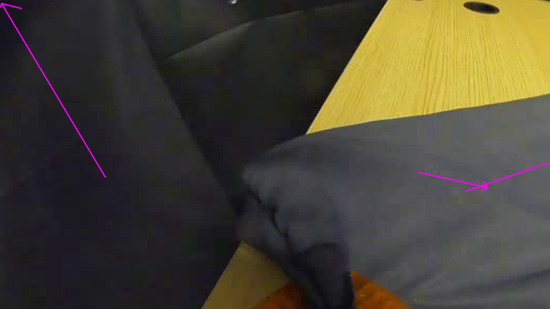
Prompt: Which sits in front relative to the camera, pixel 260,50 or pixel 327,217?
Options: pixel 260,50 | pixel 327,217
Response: pixel 327,217

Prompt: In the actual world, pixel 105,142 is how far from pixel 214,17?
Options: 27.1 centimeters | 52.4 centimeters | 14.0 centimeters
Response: 27.1 centimeters

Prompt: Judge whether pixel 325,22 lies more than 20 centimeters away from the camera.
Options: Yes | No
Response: Yes

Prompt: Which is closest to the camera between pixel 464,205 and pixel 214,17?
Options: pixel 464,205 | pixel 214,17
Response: pixel 464,205

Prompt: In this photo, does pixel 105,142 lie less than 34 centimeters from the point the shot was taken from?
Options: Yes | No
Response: No

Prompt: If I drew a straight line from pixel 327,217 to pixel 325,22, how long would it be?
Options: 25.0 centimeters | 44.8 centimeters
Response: 44.8 centimeters

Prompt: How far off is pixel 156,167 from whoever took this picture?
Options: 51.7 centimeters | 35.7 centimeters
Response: 51.7 centimeters

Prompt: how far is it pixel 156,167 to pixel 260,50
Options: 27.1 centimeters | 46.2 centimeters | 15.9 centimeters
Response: 27.1 centimeters

